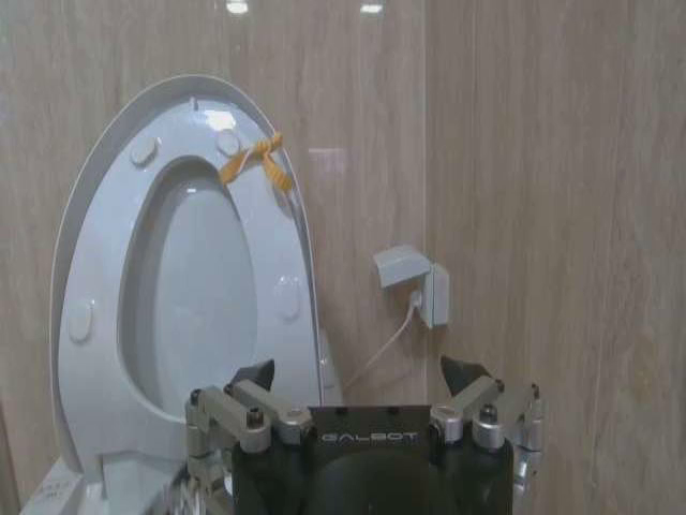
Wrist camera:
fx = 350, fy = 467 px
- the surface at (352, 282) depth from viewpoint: 86.8 cm
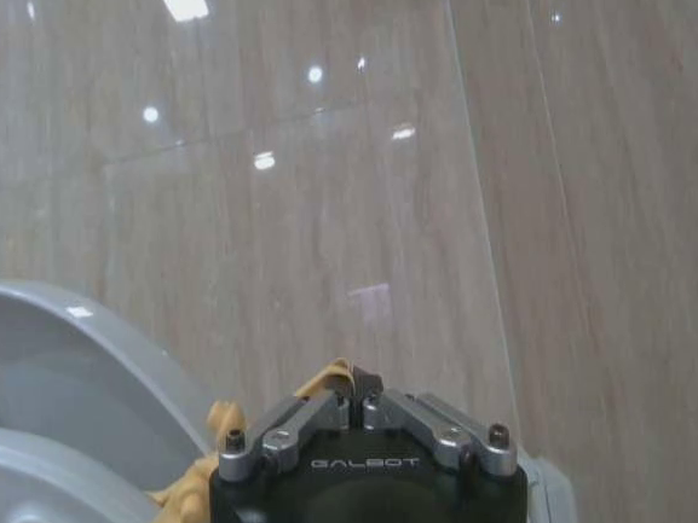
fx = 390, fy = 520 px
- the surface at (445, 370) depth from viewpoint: 68.6 cm
